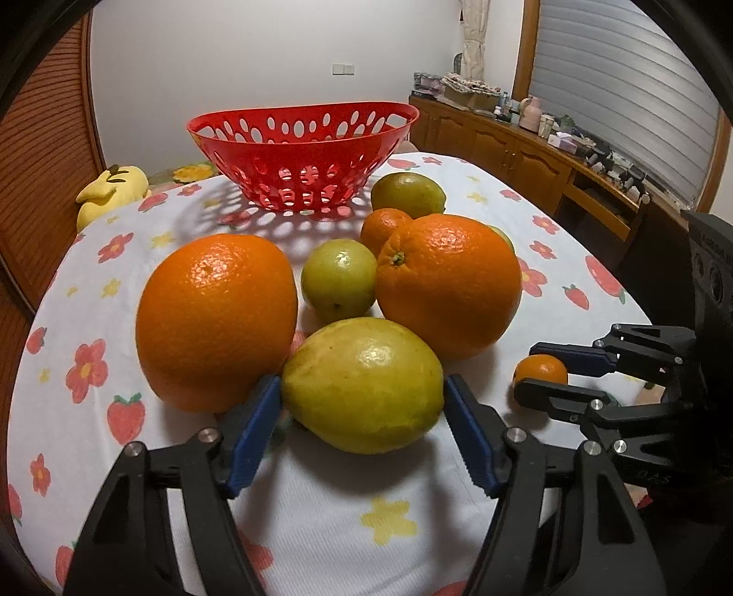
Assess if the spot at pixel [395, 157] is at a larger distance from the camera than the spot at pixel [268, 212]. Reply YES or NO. YES
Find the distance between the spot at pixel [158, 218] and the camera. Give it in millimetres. about 261 mm
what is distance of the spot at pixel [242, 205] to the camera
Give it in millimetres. about 279 mm
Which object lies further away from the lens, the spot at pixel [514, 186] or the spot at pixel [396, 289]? the spot at pixel [514, 186]
